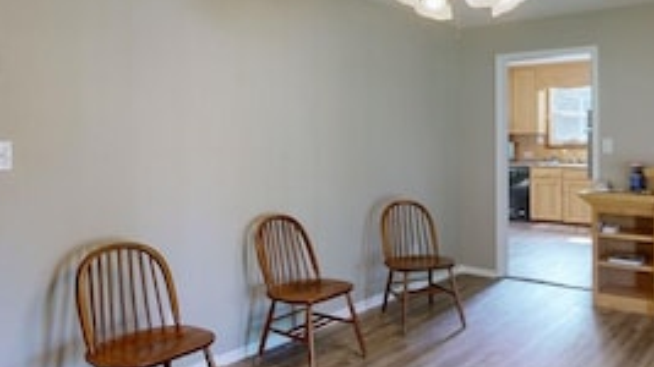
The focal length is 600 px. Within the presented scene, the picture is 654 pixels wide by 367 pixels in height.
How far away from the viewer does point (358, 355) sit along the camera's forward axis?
12.2ft

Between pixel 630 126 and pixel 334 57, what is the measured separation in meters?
2.45

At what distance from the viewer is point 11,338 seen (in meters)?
2.81

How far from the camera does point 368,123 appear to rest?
4617 millimetres

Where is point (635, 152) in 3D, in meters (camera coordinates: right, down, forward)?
(2.50, -0.25, 4.56)

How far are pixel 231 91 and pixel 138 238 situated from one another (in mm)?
978

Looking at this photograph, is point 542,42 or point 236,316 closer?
point 236,316

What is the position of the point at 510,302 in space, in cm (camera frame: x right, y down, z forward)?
(148, 93, 471)

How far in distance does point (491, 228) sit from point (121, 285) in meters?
3.43

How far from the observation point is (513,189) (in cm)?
867

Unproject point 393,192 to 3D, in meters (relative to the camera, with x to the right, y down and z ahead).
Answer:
(0.57, 0.05, 4.87)

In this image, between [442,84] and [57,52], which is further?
[442,84]

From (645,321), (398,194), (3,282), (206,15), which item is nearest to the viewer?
(3,282)

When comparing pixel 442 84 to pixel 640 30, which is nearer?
pixel 640 30

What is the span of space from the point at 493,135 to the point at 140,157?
3.29 meters

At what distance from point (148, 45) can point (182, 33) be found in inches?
8.8

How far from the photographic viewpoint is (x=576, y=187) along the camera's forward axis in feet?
26.3

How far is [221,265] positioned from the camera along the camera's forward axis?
3.62 metres

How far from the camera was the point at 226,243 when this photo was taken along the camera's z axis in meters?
3.64

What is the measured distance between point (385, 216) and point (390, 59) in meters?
1.27

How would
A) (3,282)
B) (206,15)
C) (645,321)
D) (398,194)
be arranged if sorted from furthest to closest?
(398,194) → (645,321) → (206,15) → (3,282)

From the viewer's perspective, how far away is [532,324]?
13.7ft

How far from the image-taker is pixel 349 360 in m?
3.64
